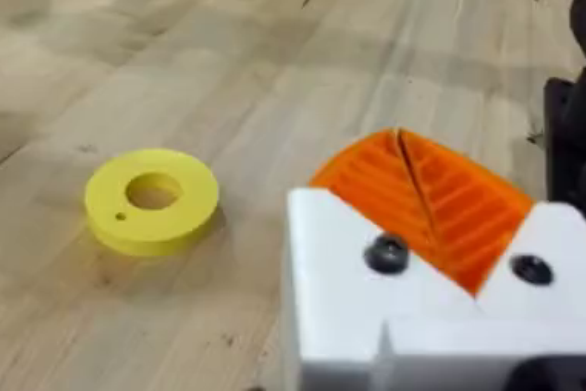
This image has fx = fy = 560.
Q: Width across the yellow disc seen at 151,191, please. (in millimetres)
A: 85mm
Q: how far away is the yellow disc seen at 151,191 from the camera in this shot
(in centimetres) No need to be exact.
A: 39cm
